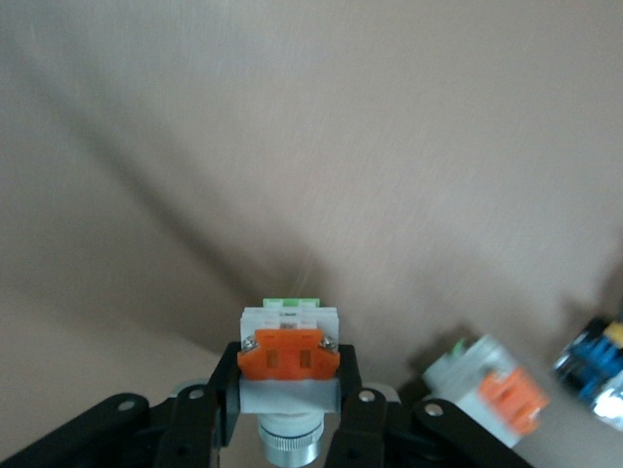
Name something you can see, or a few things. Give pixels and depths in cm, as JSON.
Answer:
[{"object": "orange block", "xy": [289, 336], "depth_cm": 13.1}]

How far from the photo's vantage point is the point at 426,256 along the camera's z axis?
6.75 inches

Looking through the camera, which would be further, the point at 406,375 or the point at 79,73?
the point at 406,375

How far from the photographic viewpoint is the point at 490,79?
157 mm

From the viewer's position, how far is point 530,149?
0.542 ft

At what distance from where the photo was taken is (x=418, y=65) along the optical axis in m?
0.154

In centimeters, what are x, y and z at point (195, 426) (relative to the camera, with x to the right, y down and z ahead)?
(-2.9, 4.8, 9.4)

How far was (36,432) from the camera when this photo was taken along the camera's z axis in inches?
6.82

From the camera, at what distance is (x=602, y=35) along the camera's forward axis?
158 millimetres

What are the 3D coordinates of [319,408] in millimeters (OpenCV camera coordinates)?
(3, 63, 134)

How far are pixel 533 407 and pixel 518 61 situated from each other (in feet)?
0.483

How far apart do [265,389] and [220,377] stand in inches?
0.65

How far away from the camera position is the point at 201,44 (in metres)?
0.146

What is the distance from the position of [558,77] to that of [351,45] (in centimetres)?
9.0

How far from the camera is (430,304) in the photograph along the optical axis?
177 millimetres

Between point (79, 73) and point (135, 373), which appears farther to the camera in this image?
point (135, 373)

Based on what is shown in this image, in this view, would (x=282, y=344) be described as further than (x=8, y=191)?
No

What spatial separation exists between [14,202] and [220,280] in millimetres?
87
